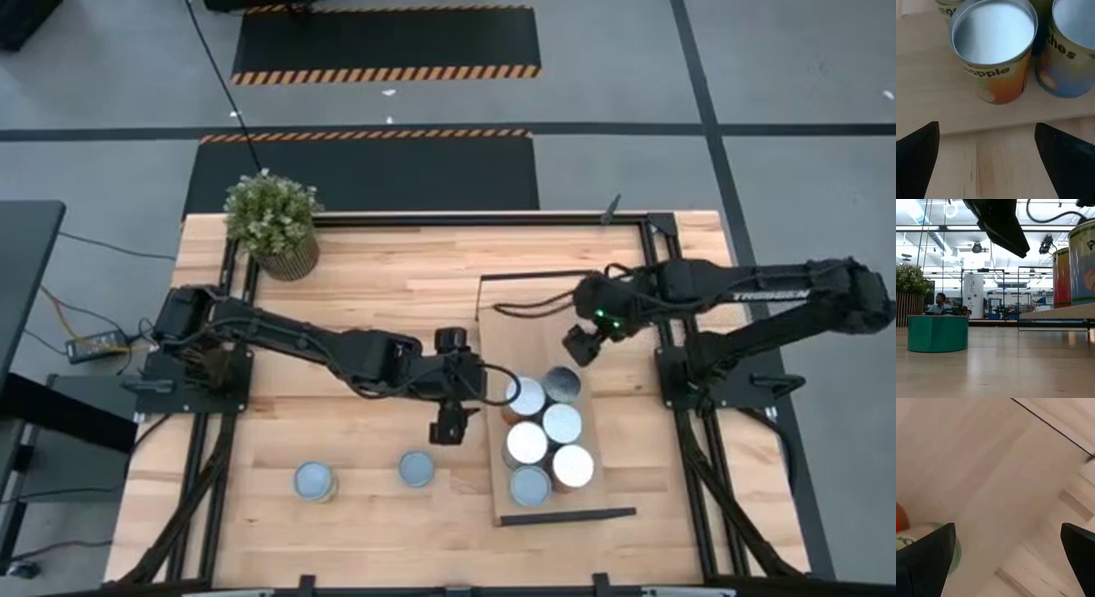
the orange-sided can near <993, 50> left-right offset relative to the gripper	Right 0.3 cm
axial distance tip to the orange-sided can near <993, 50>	3.3 cm
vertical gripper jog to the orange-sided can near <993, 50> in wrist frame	Up 4.6 cm
